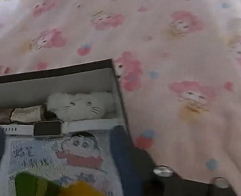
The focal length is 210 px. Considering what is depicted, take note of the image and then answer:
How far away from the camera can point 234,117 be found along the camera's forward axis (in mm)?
321

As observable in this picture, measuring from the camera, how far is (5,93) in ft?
0.955

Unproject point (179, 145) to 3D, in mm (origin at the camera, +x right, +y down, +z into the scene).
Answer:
(93, 72, 315)

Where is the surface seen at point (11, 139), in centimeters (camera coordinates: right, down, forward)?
(-15.9, 6.6, 28.6)

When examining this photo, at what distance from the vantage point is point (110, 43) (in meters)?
0.447

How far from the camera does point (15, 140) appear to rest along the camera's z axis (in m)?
0.286

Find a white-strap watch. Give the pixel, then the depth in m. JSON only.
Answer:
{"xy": [47, 128], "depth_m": 0.294}

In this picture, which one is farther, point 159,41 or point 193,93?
point 159,41

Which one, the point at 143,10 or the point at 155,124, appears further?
the point at 143,10

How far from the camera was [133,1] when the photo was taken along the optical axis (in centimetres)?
53.4

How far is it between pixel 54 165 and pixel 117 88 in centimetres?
13.4

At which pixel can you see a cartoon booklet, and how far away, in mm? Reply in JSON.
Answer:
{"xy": [32, 159], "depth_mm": 274}

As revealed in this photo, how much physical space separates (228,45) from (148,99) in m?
0.208

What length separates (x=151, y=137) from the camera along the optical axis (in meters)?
0.325

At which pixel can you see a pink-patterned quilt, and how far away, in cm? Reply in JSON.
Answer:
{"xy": [129, 9], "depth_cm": 51.6}

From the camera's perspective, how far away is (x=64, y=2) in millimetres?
533

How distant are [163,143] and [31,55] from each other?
31.7cm

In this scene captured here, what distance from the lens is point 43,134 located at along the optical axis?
0.952 feet

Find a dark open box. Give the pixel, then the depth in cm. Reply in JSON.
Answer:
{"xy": [22, 79], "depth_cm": 27.7}

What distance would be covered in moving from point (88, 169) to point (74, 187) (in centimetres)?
4.7

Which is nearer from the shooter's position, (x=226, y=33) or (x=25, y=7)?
(x=226, y=33)

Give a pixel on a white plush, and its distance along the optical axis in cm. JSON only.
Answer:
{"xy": [81, 105], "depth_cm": 29.8}
